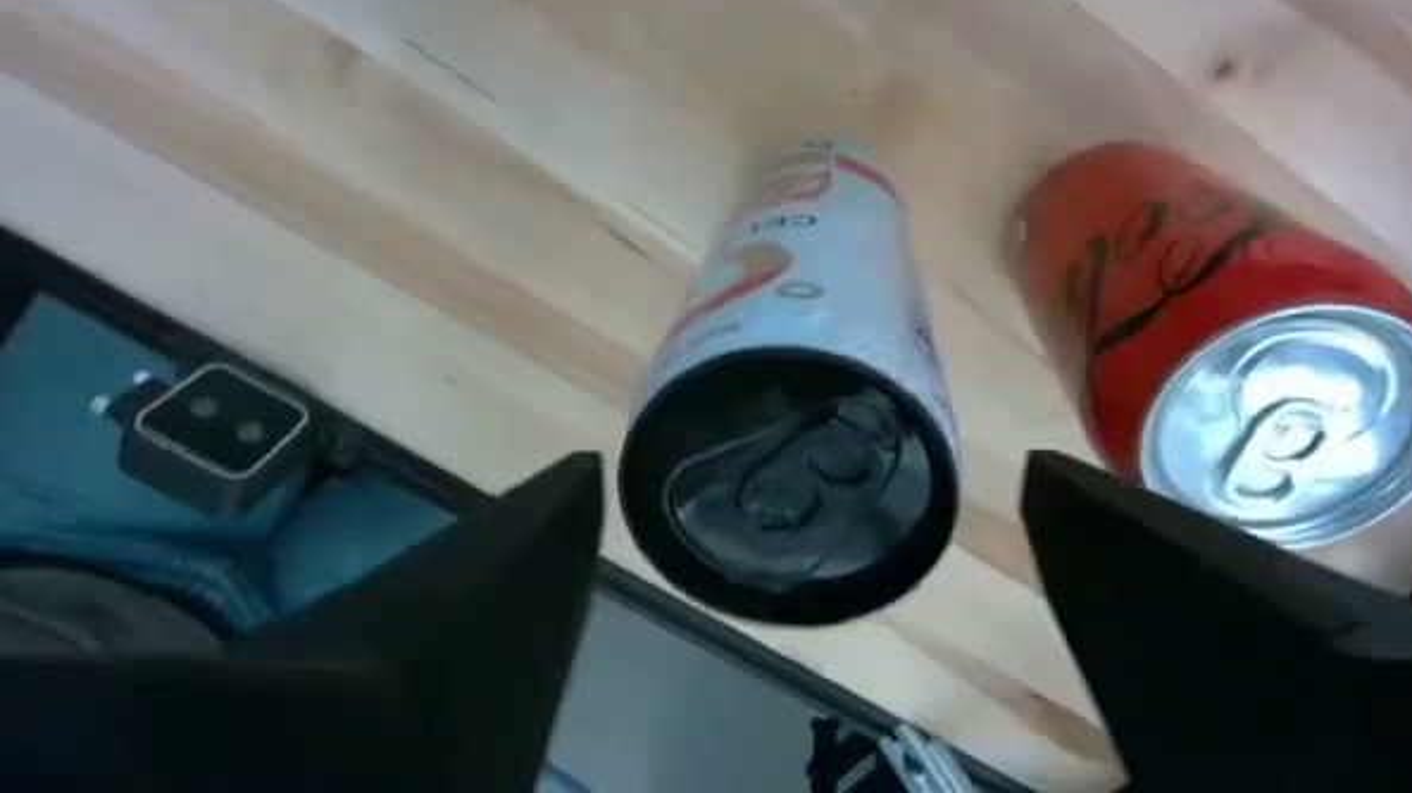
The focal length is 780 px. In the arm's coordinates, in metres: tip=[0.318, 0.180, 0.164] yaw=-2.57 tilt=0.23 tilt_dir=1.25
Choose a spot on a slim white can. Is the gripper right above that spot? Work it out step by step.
Slim white can: pixel (798, 422)
Spot straight below the gripper: (839, 442)
Offset right in the picture ≈ -0.006 m
Offset up in the picture ≈ 0.003 m
Picture right, in the arm's axes = (cos(yaw), sin(yaw)) = (cos(-2.57), sin(-2.57)) = (-0.841, -0.541)
Picture up, in the arm's axes = (-sin(yaw), cos(yaw)) = (0.541, -0.841)
Move = offset right × picture right + offset up × picture up = -0.006 × (-0.841, -0.541) + 0.003 × (0.541, -0.841) = (0.007, 0.001) m
New position = tip + move = (0.318, 0.180) + (0.007, 0.001) = (0.325, 0.181) m
Length of the move = √(0.007² + 0.001²) = 0.007 m
Lined up (within 0.02 m)? 0.007 < 0.02, so yes
